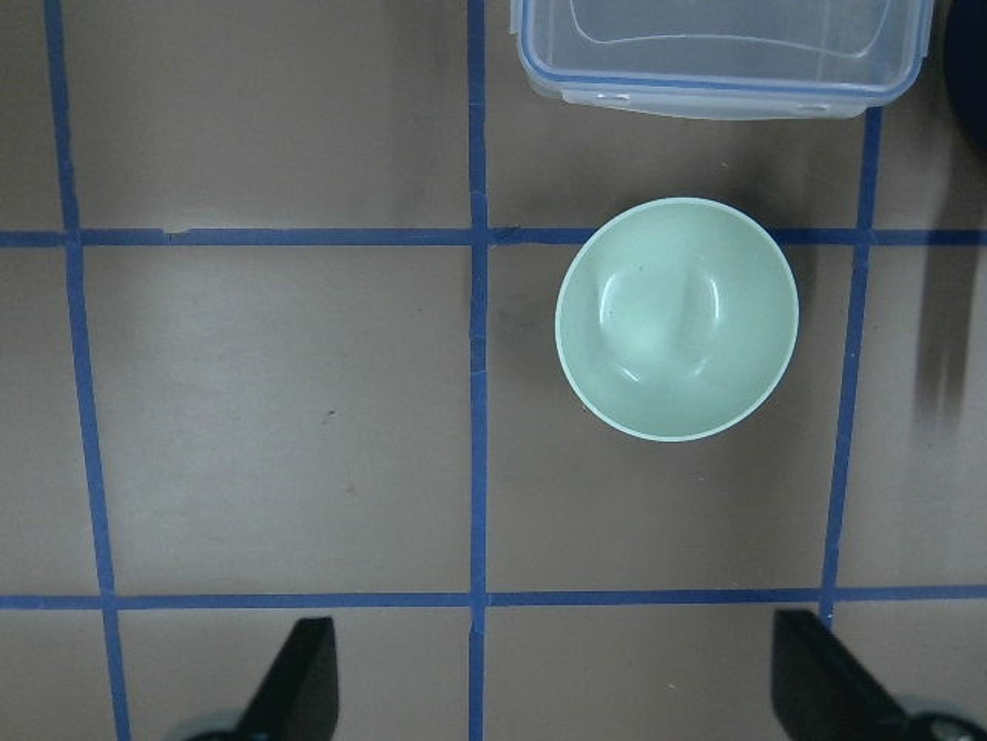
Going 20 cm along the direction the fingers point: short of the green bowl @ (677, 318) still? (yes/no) Yes
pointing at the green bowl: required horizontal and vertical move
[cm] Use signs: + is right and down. (9.9, -5.8)
